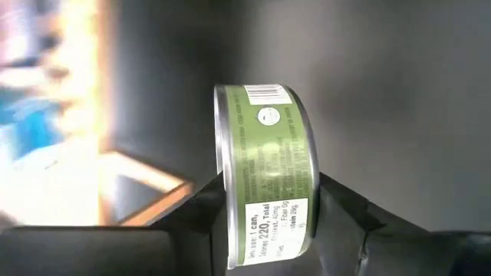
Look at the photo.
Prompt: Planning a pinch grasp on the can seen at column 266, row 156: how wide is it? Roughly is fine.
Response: Probably around 3 cm.

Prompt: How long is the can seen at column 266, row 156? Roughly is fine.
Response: I'd say 7 cm.

